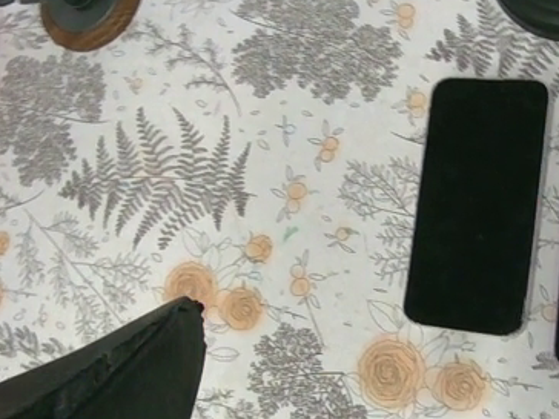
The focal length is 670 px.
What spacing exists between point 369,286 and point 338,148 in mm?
90

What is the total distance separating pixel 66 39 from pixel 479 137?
329mm

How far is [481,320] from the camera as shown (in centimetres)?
35.1

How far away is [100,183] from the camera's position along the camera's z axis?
50.3 cm

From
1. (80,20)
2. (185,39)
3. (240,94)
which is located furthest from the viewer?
(80,20)

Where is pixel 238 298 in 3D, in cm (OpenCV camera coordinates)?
(-2.4, 5.7, 43.3)

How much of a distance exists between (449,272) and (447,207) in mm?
37

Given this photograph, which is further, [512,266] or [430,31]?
[430,31]

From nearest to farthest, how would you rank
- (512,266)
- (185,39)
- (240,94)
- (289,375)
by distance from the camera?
1. (512,266)
2. (289,375)
3. (240,94)
4. (185,39)

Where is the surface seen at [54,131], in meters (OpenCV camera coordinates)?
(-0.164, -0.058, 0.532)

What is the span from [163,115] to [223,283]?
0.427 feet

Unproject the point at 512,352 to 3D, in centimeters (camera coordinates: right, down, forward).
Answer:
(12.7, 7.8, 34.7)

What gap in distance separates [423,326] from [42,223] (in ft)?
0.979

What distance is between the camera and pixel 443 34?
1.314 feet

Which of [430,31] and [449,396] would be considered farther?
[430,31]

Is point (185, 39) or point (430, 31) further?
point (185, 39)

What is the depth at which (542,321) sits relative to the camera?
342 millimetres

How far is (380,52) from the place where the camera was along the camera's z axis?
41.8 centimetres

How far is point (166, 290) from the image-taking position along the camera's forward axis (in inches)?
18.10

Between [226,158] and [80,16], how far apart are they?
17.2 centimetres

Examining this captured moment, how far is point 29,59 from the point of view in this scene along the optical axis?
55.8 cm

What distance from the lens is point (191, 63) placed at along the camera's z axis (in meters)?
0.485

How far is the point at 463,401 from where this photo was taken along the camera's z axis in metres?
0.355
